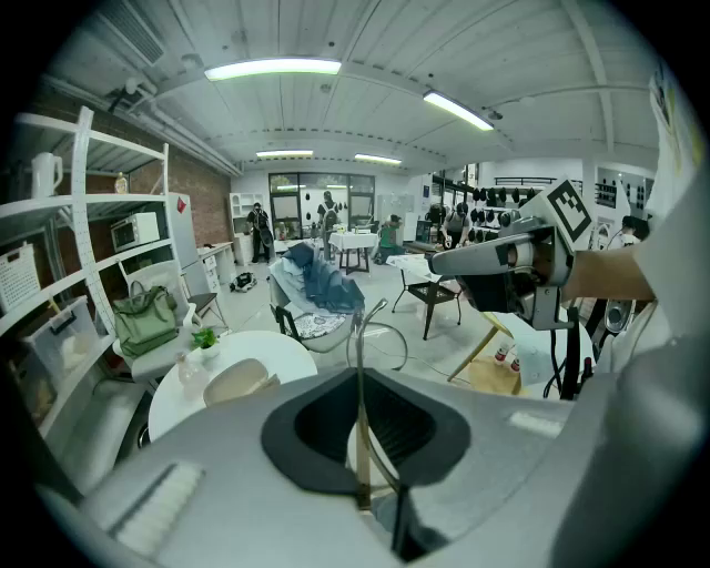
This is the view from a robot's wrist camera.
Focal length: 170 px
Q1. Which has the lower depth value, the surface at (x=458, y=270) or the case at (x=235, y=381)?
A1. surface at (x=458, y=270)

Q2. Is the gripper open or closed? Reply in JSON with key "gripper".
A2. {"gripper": "closed"}

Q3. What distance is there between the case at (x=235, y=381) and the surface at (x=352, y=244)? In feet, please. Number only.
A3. 8.2

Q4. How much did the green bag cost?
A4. I can't tell the bag's price from the photo.

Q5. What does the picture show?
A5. A fisheye view from a gripper shows a bright workshop-like room with shelves, a green bag on a chair, tables, a chair draped with blue clothing, and several people in the background.

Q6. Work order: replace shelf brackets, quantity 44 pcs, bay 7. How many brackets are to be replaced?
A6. The work order lists 44 pcs.

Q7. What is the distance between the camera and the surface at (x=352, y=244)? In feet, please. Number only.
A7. 8.7

